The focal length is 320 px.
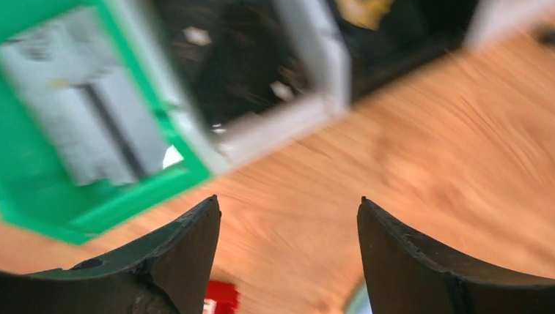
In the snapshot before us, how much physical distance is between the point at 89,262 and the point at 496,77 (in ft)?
1.202

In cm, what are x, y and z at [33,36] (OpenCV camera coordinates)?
(-18.5, -9.1, 25.0)

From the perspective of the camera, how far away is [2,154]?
21.0cm

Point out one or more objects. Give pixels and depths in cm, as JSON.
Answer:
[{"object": "green tray", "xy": [19, 193], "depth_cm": 20.8}]

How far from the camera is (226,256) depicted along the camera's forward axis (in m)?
0.295

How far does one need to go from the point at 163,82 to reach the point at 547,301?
0.202 metres

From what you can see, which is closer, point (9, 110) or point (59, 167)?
point (9, 110)

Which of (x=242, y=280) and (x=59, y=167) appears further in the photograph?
(x=242, y=280)

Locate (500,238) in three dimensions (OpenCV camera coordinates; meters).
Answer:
(0.238, 0.087, 0.322)

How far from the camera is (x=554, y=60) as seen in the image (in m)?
0.312

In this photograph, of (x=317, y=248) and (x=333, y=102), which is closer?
(x=333, y=102)

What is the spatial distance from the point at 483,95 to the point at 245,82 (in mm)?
236

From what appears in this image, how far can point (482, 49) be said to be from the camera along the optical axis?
304mm

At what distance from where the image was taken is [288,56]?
0.268 metres

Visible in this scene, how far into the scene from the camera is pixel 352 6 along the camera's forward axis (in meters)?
0.277

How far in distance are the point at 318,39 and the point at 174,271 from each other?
18.3 cm

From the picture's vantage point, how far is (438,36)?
26.7 cm

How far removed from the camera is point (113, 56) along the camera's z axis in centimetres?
25.9
